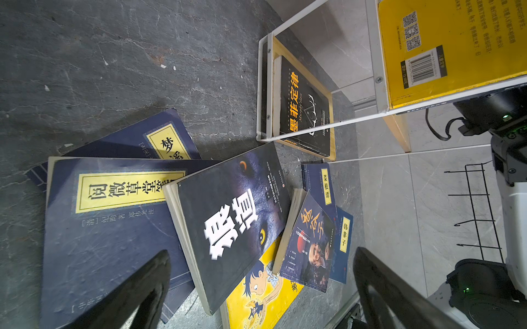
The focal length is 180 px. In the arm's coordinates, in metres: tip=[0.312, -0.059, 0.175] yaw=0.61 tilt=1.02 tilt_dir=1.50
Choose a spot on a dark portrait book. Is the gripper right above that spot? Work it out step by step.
Dark portrait book: at (229, 202)
Spot straight below the gripper: (160, 235)
Offset right in the image: about 0.073 m
Offset up in the image: about 0.032 m
Image right, in the arm's axes = (cos(yaw), sin(yaw)) = (cos(0.61), sin(0.61)) = (0.820, 0.573)
Image up, in the arm's axes = (-sin(yaw), cos(yaw)) = (-0.573, 0.820)
Move = offset right * image right + offset up * image up = 0.073 * (0.820, 0.573) + 0.032 * (-0.573, 0.820) = (0.042, 0.068) m
New position = tip + move = (0.312, -0.059) + (0.042, 0.068) = (0.354, 0.009) m
Distance to move = sqrt(0.042^2 + 0.068^2) = 0.080 m
Lined up (within 0.02 m)? 0.080 >= 0.02, so no
